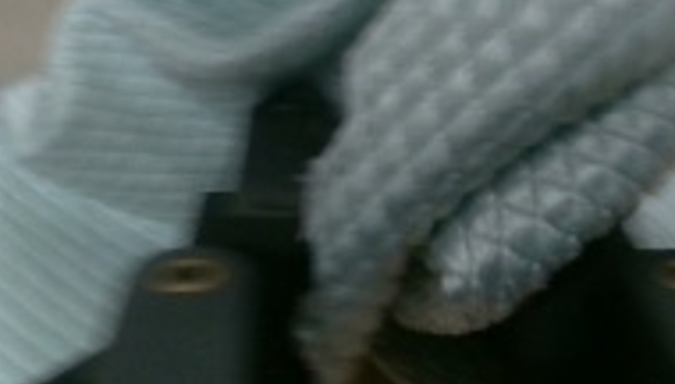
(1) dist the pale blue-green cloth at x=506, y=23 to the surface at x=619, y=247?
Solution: 24 mm.
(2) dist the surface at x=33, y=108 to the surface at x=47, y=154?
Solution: 8 mm.
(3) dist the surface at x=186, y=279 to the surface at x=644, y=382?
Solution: 39 mm.
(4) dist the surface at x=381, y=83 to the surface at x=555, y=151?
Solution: 18 mm.
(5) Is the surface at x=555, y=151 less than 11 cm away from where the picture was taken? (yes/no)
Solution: Yes.
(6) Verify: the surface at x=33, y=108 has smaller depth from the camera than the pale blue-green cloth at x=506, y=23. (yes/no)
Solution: No.
